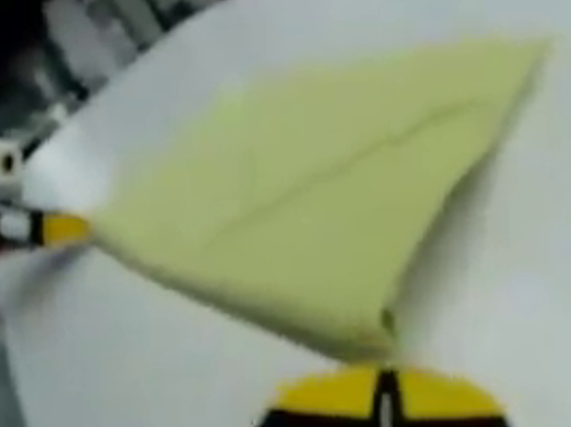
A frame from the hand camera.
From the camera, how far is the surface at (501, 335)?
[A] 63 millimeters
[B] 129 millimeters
B
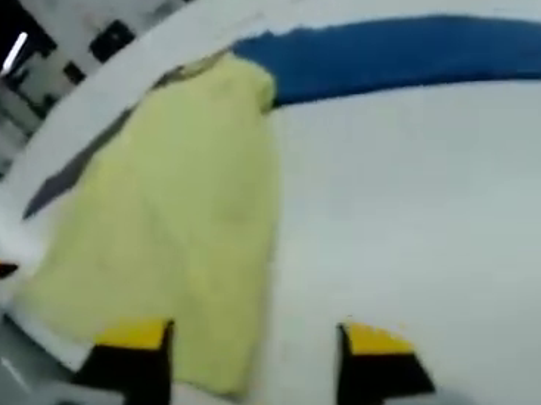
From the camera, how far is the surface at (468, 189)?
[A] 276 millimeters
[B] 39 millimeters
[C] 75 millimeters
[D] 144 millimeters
D
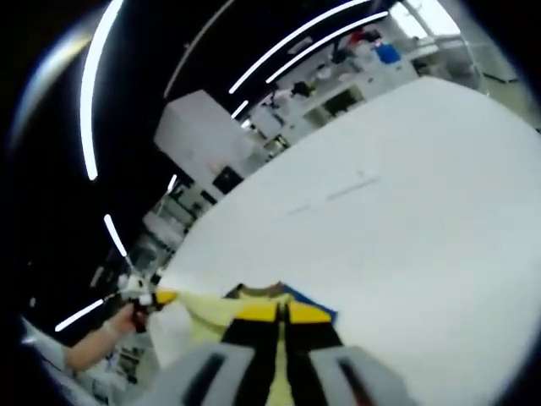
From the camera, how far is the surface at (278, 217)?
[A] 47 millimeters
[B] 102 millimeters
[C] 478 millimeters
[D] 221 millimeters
C
